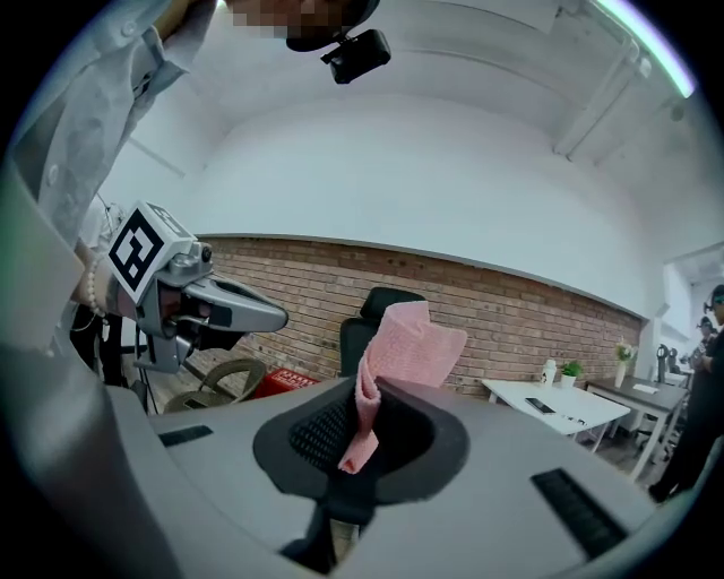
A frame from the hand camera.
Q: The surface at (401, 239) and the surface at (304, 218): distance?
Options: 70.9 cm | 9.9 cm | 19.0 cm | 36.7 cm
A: 70.9 cm
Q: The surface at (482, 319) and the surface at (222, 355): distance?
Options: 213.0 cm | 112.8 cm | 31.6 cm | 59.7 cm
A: 213.0 cm
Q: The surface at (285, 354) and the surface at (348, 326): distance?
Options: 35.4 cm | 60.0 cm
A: 60.0 cm
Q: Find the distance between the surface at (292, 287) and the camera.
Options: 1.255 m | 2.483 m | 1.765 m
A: 1.255 m
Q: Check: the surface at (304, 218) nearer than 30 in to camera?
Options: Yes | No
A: No
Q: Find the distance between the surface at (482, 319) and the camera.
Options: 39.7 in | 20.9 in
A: 39.7 in
